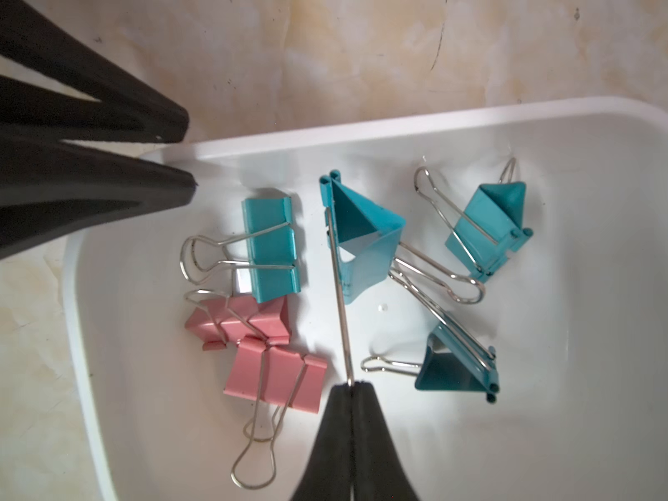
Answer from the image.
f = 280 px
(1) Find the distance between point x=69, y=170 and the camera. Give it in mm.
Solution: 73 mm.
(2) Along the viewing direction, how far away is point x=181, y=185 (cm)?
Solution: 10.0 cm.
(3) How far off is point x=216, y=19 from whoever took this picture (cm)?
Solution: 16.1 cm.
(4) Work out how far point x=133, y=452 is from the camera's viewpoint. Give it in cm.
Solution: 12.4 cm.
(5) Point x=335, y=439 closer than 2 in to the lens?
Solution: Nope.
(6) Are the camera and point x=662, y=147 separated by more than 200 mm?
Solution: Nope.
